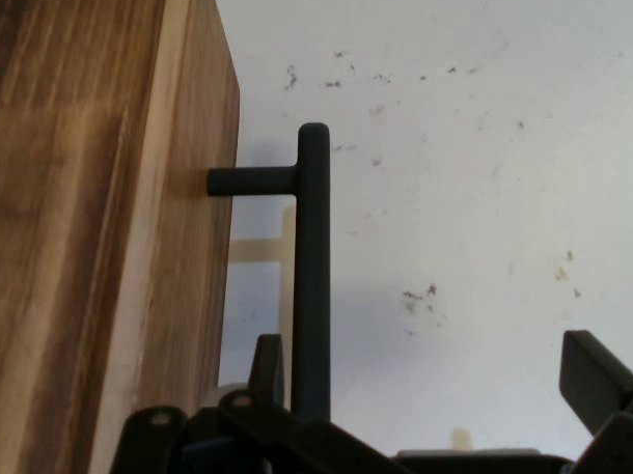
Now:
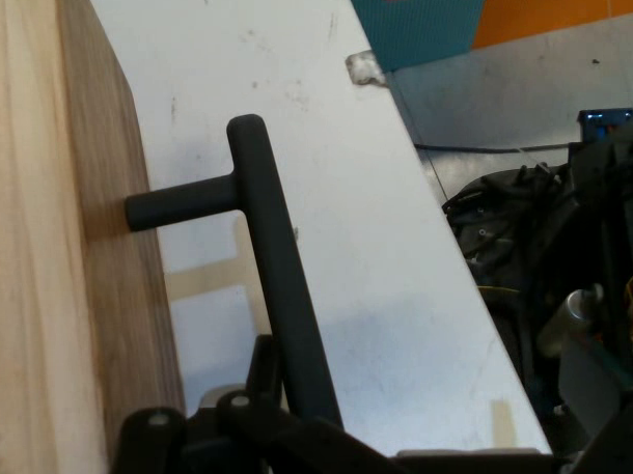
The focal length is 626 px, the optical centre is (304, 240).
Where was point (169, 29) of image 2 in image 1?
out of view
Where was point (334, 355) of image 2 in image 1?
out of view
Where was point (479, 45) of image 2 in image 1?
out of view
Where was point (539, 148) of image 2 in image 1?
out of view
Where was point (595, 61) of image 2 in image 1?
out of view
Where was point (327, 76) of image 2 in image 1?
out of view
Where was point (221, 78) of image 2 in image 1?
out of view
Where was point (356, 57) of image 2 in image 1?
out of view
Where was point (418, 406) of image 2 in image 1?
out of view
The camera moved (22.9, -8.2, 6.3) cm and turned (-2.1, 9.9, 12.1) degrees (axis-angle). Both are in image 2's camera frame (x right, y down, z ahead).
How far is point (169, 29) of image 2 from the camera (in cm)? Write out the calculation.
In image 1: out of view, so can't triangulate
Estimated depth: about 34.5 cm
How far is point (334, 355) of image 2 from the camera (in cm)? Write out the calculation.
In image 1: out of view, so can't triangulate
Estimated depth: about 26.6 cm
